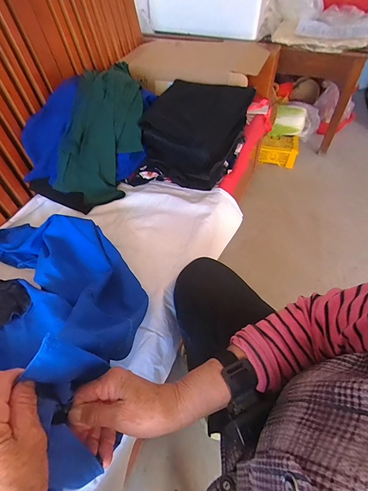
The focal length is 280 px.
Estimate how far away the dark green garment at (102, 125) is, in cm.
72.8
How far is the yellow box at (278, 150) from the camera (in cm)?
148.8
